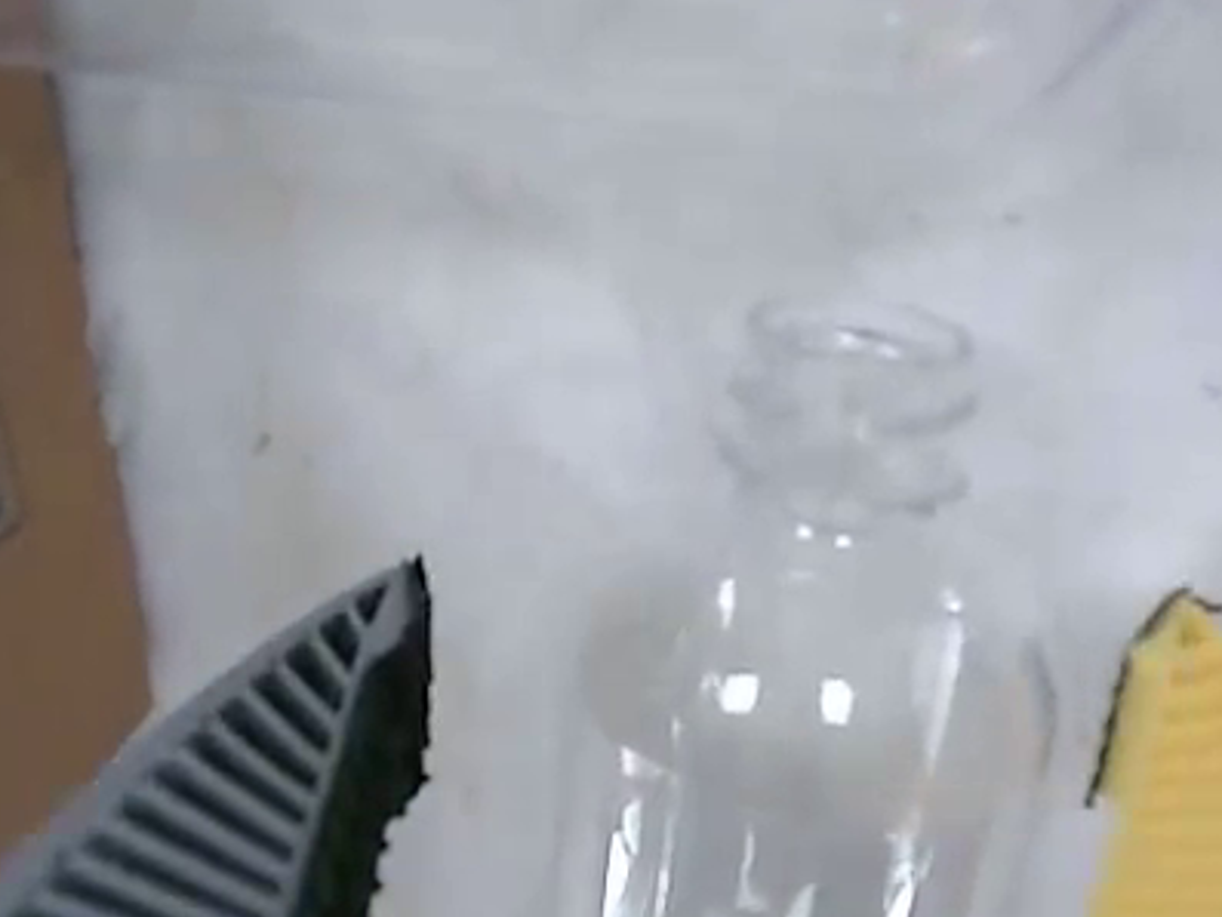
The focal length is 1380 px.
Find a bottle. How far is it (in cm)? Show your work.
Pixel: (826, 767)
Opposite edges: (588, 703), (1048, 749)
Size in the image = √((1048 - 588)² + (749 - 703)²) = 462 px
True size ≈ 4.9 cm
Depth = focal length × true size / size in the image = 1380 × 4.9 / 462 = 14.6 cm
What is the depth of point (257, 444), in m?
0.159
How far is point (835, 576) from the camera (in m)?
0.144
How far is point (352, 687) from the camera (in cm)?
11.2
